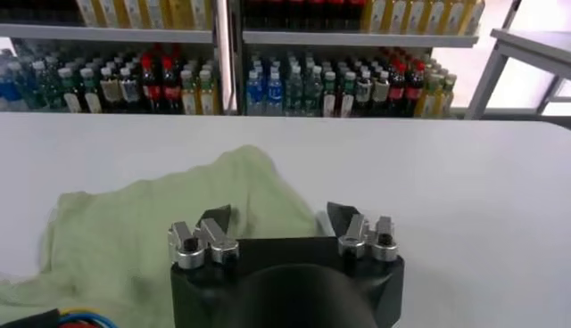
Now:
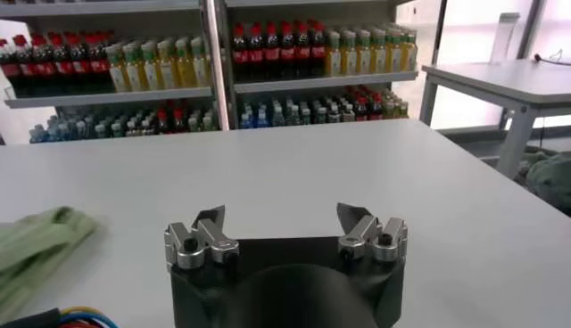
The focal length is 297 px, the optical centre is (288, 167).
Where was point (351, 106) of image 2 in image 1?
[386, 74]
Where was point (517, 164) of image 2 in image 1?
out of view
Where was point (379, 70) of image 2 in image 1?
[430, 31]
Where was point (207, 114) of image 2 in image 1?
[205, 67]
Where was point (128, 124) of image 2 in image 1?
[103, 71]
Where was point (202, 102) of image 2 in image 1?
[200, 48]
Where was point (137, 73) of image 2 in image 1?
[113, 2]
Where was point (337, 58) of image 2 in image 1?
[380, 8]
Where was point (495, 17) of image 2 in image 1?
out of view
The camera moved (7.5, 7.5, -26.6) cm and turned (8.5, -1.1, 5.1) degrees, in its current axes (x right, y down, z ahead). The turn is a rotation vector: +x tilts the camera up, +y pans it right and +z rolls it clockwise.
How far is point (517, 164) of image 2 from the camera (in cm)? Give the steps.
Match in image 1: out of view, so can't triangulate
Estimated depth ≈ 86.7 cm
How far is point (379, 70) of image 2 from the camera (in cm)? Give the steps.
Match in image 1: (430, 31)
Lens distortion: small
Without the rotation = (430, 31) rotated by (-8.5, 1.1, -5.1) degrees = (419, 69)
Parallax in x = 419 - 379 = 40 px
Pixels from centre = 419 - 288 = 131 px
Depth = (focal length × move right - pixels from centre × move ahead) / parallax = (297 × 7.5 - 131 × (-26.6)) / 40 = (2227.5 - (-3484.6)) / 40 = 5712.1 / 40 = 142.8 cm
